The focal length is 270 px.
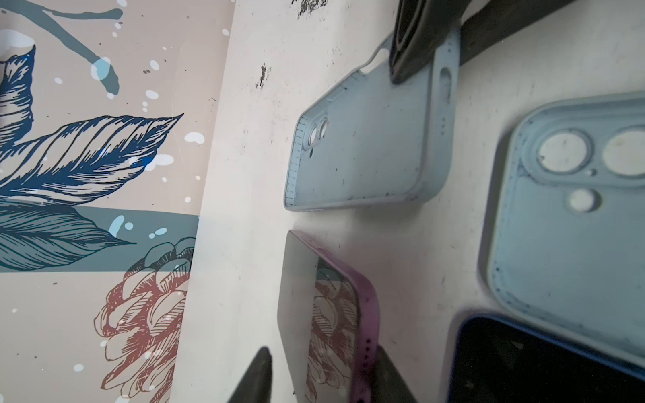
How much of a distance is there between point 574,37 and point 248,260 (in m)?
0.273

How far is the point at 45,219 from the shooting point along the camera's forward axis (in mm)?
331

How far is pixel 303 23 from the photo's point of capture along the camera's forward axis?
0.257 m

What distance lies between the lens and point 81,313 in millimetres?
364

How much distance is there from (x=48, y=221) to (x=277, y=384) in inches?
13.72

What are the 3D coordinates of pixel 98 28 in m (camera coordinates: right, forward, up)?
(-0.285, 0.340, 0.206)

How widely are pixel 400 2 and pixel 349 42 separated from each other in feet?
0.345

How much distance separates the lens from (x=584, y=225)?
0.097 m

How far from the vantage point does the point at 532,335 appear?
97mm

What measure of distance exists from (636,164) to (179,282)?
495 mm

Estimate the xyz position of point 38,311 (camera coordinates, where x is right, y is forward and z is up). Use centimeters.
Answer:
(-36.2, 33.7, -13.1)

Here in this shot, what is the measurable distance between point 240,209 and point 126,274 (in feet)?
0.737

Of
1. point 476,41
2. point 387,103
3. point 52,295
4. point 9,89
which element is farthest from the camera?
point 52,295

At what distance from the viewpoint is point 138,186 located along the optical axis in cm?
38.5

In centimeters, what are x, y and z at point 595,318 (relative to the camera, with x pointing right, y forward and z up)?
(9.2, 9.3, -3.7)

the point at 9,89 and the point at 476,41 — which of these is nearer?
the point at 476,41

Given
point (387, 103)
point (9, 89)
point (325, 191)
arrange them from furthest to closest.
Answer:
point (9, 89), point (325, 191), point (387, 103)

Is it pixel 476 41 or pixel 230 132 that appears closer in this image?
pixel 476 41

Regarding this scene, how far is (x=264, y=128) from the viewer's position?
29.2 cm

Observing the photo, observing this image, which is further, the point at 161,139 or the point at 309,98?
the point at 161,139

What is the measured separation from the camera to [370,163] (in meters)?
0.132

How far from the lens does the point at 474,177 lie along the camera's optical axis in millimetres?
127

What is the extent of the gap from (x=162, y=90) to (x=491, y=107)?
0.421 metres
